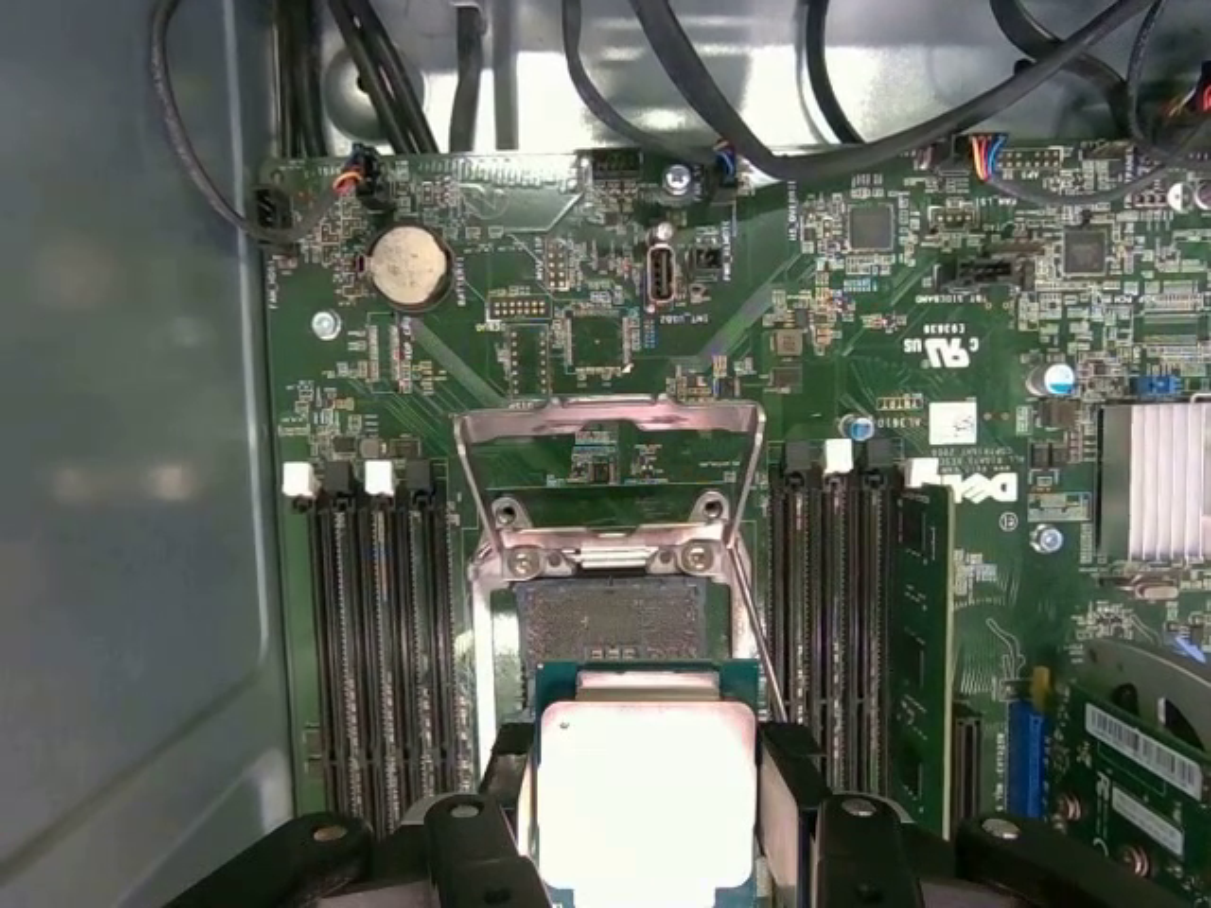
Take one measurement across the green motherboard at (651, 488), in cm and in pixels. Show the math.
True size ≈ 22.4 cm
Opposite edges: (284, 485), (1132, 494)
Size in pixels = √((1132 − 284)² + (494 − 485)²) = 848 px
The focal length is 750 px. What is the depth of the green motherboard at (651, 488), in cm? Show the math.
Depth = focal length × true size / size in pixels = 750 × 22.4 / 848 = 19.8 cm
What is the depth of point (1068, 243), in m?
0.204
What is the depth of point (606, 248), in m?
0.203
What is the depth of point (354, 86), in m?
0.213
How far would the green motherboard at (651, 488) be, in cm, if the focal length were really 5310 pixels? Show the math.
Depth = focal length × true size / size in pixels = 5310 × 22.4 / 848 = 140.3 cm
